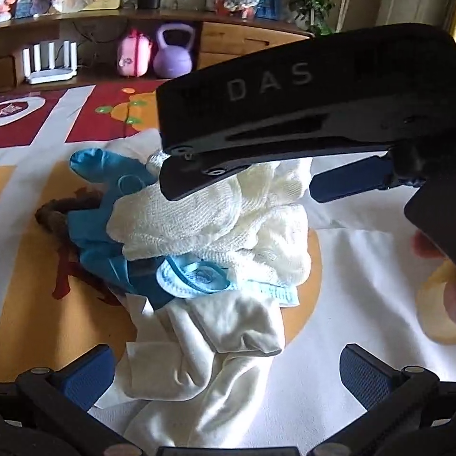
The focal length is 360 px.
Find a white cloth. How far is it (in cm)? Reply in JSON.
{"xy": [198, 356], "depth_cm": 16.1}
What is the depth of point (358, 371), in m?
0.112
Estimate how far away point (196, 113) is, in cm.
8.6
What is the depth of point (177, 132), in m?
0.089
